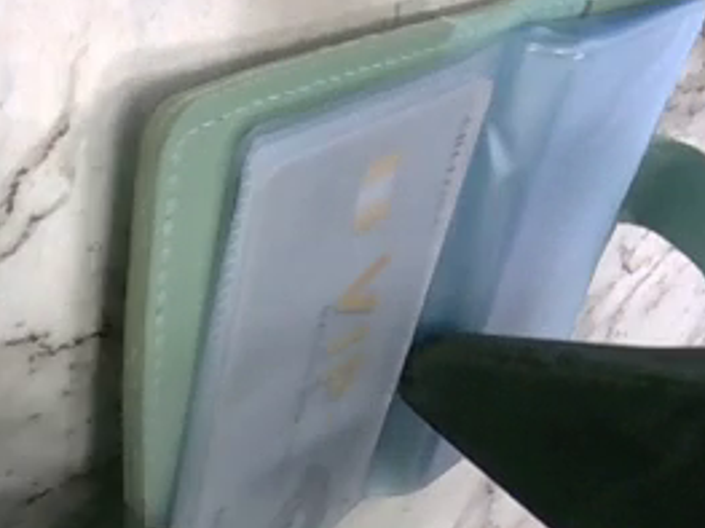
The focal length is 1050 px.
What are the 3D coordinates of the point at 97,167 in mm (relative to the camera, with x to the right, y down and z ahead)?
(-28, -11, 114)

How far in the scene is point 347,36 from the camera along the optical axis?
143 millimetres

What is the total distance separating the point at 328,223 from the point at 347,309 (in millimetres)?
21

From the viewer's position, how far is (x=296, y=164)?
0.137 meters

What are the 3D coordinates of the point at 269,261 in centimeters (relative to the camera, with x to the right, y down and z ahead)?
(-1.1, 0.0, 14.1)

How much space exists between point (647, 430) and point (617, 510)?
2.0 centimetres

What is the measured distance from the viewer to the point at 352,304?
16.7 centimetres

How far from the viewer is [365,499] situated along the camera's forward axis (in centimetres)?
23.2

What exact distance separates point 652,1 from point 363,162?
82 mm

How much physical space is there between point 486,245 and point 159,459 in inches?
3.15

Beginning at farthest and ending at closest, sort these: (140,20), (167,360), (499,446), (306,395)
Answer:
(499,446) > (306,395) > (167,360) > (140,20)

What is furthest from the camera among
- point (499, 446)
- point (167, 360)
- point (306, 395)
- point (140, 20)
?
point (499, 446)

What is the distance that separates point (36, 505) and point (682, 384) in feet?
0.362

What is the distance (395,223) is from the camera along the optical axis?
0.166m

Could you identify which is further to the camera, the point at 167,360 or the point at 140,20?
the point at 167,360

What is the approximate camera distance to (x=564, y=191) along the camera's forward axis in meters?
0.202

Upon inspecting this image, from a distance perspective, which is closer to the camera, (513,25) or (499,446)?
(513,25)

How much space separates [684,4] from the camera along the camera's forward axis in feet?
0.679

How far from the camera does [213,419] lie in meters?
0.147

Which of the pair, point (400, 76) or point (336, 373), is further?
point (336, 373)

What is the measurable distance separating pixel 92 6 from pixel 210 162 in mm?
24

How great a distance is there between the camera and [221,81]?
12.1 centimetres

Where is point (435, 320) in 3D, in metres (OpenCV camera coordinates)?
(0.015, 0.011, 0.198)
